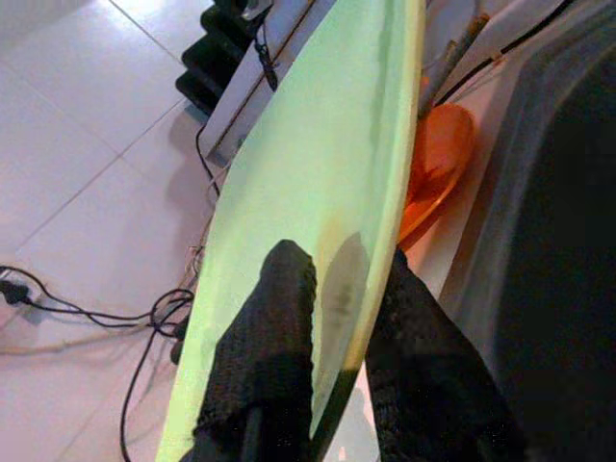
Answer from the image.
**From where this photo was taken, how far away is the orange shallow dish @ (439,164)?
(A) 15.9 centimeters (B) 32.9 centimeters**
(B) 32.9 centimeters

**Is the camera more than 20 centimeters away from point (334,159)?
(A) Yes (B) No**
(B) No

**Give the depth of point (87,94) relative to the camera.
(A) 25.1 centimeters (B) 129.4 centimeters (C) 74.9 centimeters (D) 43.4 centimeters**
(C) 74.9 centimeters

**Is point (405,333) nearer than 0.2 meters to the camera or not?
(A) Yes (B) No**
(A) Yes

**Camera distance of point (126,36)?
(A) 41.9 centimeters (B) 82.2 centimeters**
(B) 82.2 centimeters

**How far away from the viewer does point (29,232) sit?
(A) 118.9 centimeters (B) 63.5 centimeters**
(B) 63.5 centimeters

